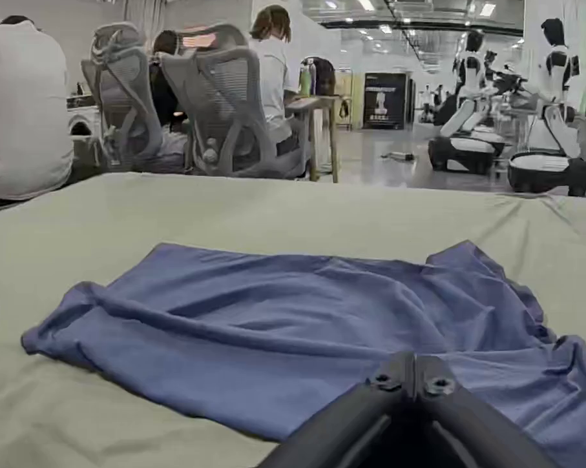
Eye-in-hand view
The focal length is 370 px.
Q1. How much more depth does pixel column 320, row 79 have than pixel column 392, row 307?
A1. 1.70 m

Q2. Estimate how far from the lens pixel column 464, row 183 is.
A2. 3.09 m

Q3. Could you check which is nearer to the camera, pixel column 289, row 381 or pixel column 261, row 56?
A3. pixel column 289, row 381

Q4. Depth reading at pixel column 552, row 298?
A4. 0.41 m

